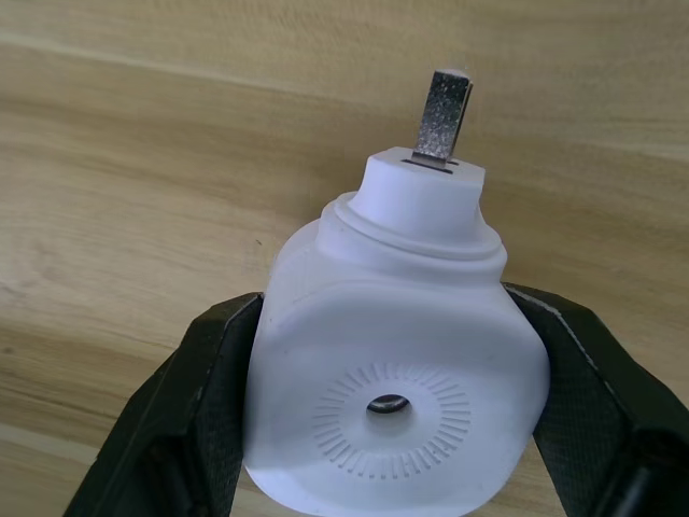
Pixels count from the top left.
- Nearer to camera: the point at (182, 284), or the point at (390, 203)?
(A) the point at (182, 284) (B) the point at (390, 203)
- B
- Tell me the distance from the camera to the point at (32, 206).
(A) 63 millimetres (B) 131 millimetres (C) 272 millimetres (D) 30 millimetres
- B
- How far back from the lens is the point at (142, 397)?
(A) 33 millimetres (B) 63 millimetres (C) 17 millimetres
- B
